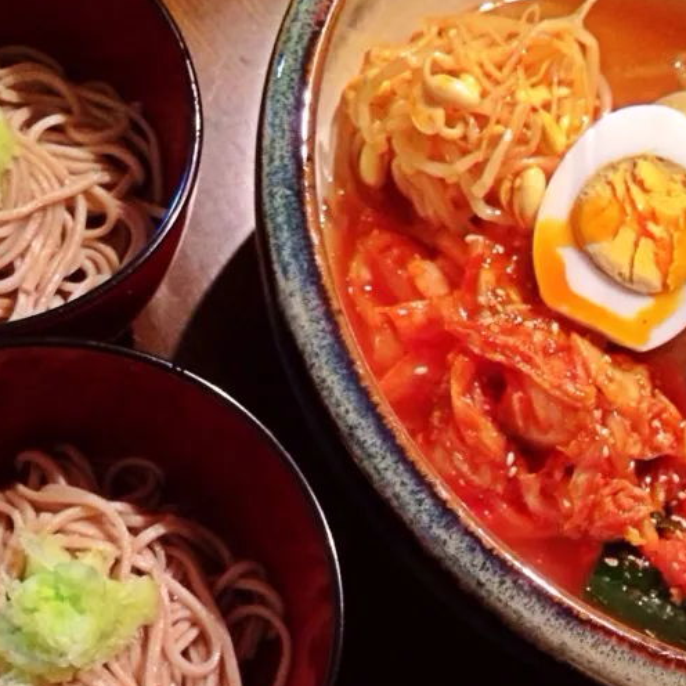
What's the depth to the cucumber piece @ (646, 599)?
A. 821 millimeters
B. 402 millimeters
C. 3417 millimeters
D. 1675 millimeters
B.
